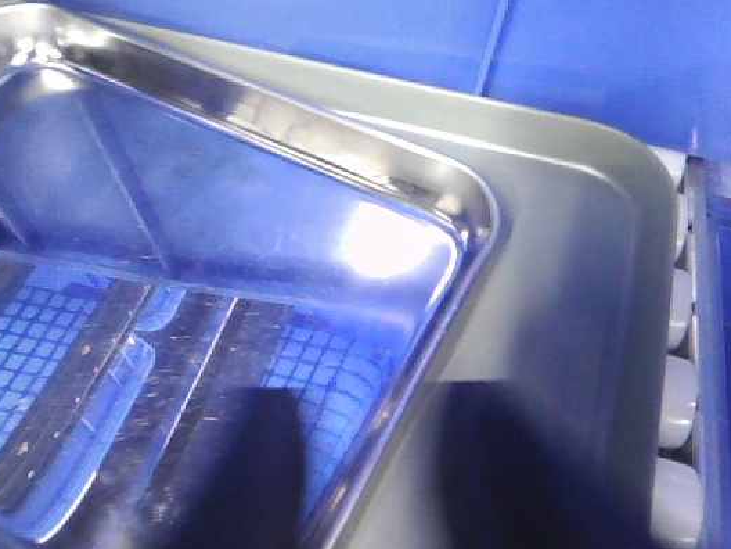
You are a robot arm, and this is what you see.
| larger camera distance pixel x=211, y=350 or pixel x=122, y=40 | pixel x=122, y=40 |
| larger camera distance pixel x=488, y=237 or pixel x=454, y=411 | pixel x=488, y=237 |
| true distance pixel x=122, y=40 to pixel x=634, y=386 (cm) | 25.9 |
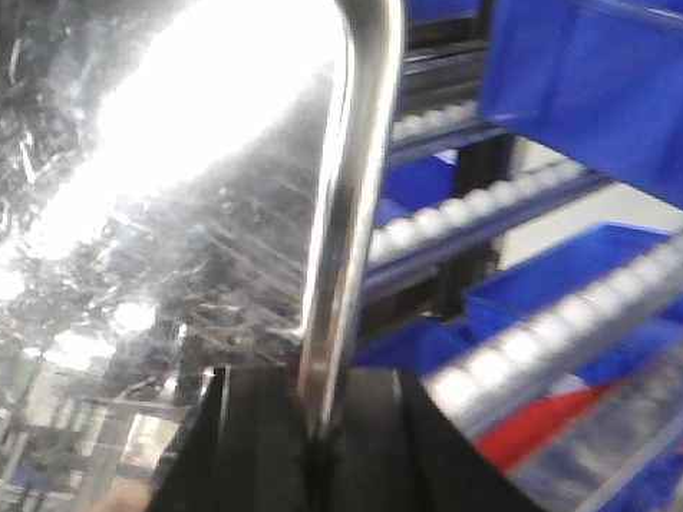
| larger camera distance pixel x=261, y=419 or pixel x=6, y=251 | pixel x=6, y=251 |
| larger camera distance pixel x=112, y=471 or pixel x=528, y=385 | pixel x=528, y=385 |
| true distance pixel x=401, y=12 to pixel x=6, y=251 (cm) | 10.7 |
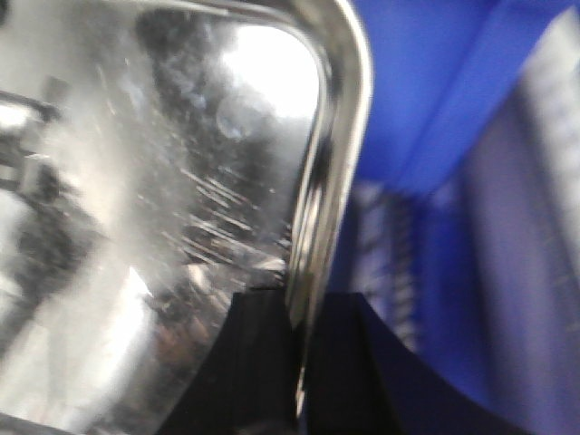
| larger camera distance pixel x=311, y=326 or pixel x=433, y=107 | pixel x=433, y=107 |
| larger camera distance pixel x=381, y=417 or pixel x=459, y=89 | pixel x=459, y=89 |
| true distance pixel x=433, y=107 to pixel x=381, y=417 (cm) | 22.4 |
